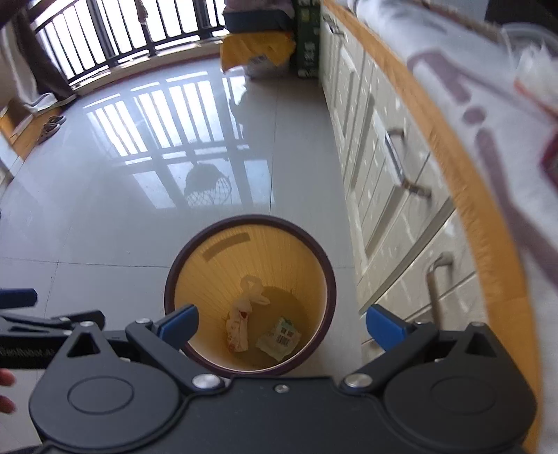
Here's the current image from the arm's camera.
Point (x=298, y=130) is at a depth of 91.9 centimeters.
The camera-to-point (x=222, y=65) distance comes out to 101.4 centimeters.
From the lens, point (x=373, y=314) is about 11.7 centimeters away.
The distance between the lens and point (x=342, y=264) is 64.7 centimeters.
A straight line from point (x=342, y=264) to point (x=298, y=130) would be 56.2 centimeters long.
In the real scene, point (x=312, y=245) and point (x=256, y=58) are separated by 107.4 centimeters, point to point.
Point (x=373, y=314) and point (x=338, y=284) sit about 51.6 centimeters from each other.
